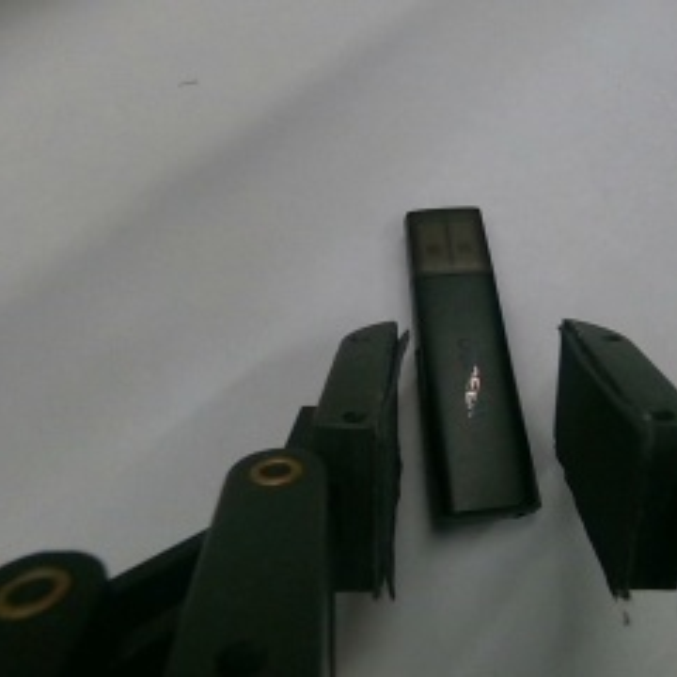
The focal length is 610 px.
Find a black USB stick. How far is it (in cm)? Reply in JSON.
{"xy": [475, 430], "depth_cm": 10.6}
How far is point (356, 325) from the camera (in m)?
0.121
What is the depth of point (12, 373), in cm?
11.3
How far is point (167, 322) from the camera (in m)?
0.119
